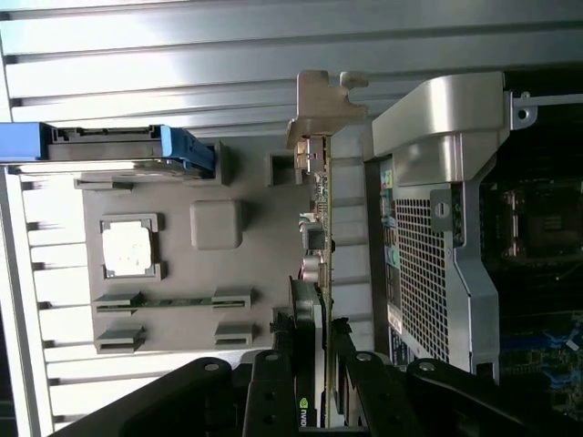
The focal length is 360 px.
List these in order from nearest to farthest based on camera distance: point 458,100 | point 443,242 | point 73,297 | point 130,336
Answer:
point 458,100
point 443,242
point 130,336
point 73,297

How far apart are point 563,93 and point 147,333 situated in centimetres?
37.8

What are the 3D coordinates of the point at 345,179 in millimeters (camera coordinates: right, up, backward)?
(55, 43, -357)

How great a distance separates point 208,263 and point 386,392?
0.287m

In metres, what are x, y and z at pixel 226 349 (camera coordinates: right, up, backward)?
(-0.061, -0.121, -0.342)

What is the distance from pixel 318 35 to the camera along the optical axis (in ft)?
1.141

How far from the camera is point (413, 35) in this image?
35.1cm

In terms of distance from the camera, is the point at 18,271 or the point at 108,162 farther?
the point at 18,271

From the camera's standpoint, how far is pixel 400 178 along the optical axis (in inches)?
11.44

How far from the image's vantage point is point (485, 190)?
34.2 cm

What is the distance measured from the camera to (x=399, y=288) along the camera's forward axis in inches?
12.25

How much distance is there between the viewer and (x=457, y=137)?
19.2 cm

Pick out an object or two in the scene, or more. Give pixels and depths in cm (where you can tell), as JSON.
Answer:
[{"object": "holder", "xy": [246, 264], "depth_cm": 35.5}, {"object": "gpu", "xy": [321, 219]}]

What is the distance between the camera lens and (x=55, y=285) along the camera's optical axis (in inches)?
13.99

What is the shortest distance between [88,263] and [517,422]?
1.201 ft

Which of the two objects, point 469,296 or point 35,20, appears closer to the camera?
point 469,296

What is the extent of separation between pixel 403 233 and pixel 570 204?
0.622 feet

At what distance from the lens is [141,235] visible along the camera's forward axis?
33.4 centimetres
